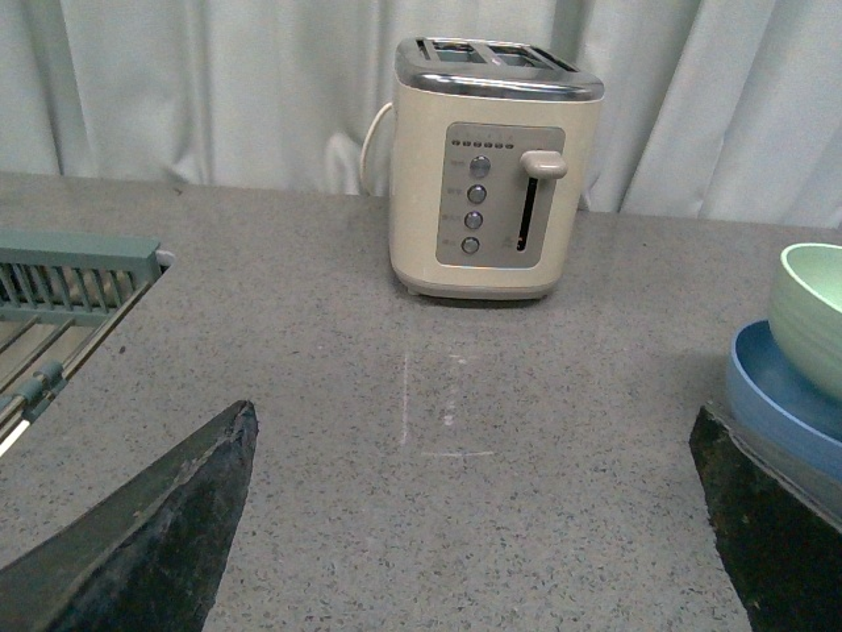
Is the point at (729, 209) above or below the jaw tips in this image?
above
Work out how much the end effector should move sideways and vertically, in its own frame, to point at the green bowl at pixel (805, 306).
19.7cm to the right, then 6.4cm down
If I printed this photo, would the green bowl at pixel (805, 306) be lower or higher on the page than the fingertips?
higher
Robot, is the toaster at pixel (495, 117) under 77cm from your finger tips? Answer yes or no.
yes
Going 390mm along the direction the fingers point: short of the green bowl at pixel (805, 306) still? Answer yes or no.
no
